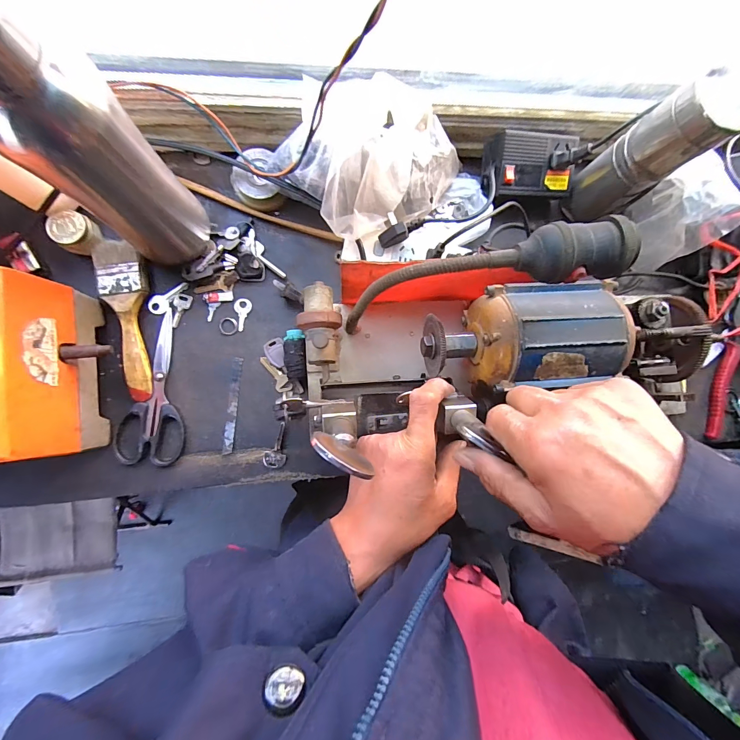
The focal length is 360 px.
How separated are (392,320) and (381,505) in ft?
0.657

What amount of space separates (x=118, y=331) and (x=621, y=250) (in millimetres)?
468

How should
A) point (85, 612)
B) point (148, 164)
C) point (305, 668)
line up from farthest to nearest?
1. point (85, 612)
2. point (148, 164)
3. point (305, 668)

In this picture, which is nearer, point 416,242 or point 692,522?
point 692,522

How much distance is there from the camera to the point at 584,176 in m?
0.428

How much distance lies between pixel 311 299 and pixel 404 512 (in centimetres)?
18.6

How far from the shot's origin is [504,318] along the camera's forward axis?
0.969 feet

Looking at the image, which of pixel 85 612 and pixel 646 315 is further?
pixel 85 612

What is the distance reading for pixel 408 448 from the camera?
0.277 m

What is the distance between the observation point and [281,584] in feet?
0.827

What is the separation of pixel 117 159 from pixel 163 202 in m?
0.061

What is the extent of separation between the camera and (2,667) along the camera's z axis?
0.929 m

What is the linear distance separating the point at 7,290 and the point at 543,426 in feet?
1.304

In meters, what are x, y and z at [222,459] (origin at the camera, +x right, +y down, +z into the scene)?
(-0.166, 0.101, 0.405)

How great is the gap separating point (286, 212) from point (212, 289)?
0.126m

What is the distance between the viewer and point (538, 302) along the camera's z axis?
30.2 cm

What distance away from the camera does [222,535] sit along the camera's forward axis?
112.5cm

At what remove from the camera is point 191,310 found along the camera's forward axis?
41.0cm

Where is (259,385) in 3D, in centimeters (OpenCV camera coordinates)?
(-12.8, 1.8, 41.7)

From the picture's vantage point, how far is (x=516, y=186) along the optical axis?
426 millimetres

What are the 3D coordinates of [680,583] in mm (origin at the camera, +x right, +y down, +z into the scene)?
(146, 100, 169)

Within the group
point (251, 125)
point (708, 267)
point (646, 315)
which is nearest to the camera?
point (646, 315)

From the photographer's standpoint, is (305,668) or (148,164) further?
(148,164)
